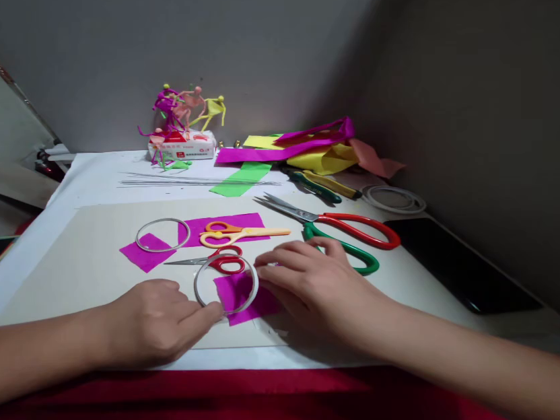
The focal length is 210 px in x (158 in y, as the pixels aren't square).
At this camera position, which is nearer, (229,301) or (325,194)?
(229,301)

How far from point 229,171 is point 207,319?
0.396 meters

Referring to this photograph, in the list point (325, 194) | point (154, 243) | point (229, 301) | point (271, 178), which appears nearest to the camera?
point (229, 301)

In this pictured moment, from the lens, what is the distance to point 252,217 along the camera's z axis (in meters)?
0.347

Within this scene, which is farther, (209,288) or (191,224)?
(191,224)

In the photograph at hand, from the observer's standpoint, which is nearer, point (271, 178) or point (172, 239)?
point (172, 239)

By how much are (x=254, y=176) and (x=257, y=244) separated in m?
0.235

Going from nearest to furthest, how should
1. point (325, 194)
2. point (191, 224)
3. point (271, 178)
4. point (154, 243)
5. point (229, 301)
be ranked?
point (229, 301), point (154, 243), point (191, 224), point (325, 194), point (271, 178)

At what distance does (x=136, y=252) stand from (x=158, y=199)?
156 millimetres

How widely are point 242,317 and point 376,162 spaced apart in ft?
1.402

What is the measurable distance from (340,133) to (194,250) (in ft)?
1.268

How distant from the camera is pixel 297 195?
41.9cm

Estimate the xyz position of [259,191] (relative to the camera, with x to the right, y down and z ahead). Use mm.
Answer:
(-40, -49, 418)

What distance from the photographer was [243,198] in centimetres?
39.2

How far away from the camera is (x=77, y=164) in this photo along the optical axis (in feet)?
1.434

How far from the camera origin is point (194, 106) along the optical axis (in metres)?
0.423

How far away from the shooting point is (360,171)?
532 millimetres

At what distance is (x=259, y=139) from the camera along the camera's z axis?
55.1 cm

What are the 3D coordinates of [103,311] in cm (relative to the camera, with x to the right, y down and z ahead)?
(-14.7, 11.7, 14.4)

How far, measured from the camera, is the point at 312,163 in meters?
0.481

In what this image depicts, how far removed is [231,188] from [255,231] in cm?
15.8

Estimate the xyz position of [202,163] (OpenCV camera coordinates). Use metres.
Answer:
(-0.189, -0.156, 0.497)

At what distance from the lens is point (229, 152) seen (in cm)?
50.5
